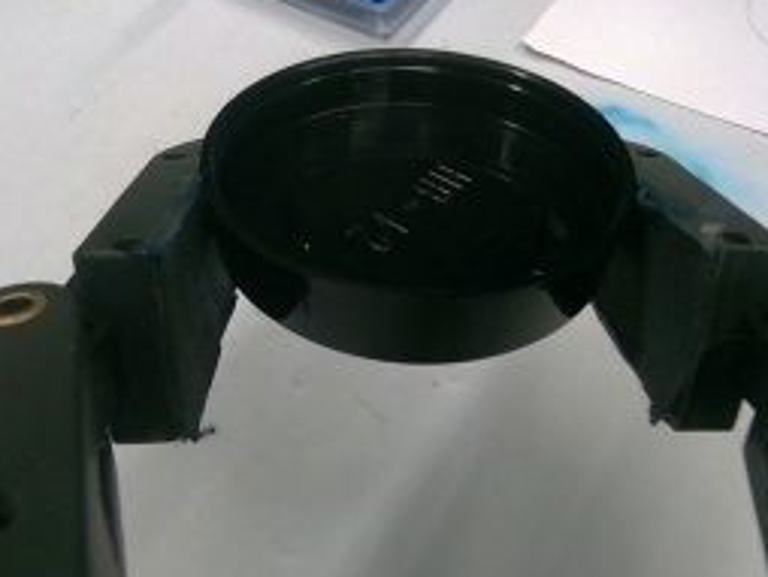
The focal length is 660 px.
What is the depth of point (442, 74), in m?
0.10
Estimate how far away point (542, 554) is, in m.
0.13
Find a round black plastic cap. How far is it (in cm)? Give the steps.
Pixel: (418, 203)
Edges: (207, 205), (633, 205)
Size in pixels = 633 - 207 = 426 px
Physical size ≈ 5.3 cm
Distance = focal length * physical size / size in pixels = 660 * 5.3 / 426 = 8.2 cm
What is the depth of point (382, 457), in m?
0.14
